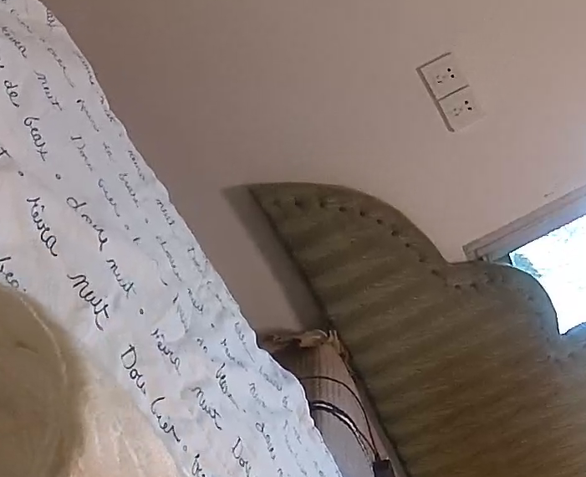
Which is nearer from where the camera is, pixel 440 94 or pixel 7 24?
pixel 7 24

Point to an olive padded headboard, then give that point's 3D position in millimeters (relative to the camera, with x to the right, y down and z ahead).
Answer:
(497, 393), at (574, 401, 1629)

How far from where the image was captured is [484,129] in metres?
1.51

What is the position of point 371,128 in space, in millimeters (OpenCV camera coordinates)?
(192, -268, 1497)

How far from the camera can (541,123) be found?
1510 millimetres

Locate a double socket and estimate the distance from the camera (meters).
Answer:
(451,92), 1.482 meters

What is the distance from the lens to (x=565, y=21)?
1.44 m

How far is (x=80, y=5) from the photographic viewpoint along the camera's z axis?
140.5 cm

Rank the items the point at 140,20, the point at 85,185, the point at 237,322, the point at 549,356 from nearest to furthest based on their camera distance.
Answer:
the point at 85,185 < the point at 237,322 < the point at 140,20 < the point at 549,356

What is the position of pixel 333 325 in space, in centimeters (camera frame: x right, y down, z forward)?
(10.4, 21.8, 157.8)

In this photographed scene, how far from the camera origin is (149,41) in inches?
56.50

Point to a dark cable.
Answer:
[372,460]

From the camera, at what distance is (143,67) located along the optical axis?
145.1 centimetres

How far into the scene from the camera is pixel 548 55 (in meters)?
1.46

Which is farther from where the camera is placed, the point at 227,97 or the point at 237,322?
the point at 227,97

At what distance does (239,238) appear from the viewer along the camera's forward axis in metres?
1.55

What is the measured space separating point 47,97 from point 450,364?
133.9 cm

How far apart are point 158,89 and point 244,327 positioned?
90.6 cm

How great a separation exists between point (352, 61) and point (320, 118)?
6.31 inches

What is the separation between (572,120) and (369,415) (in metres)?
0.94
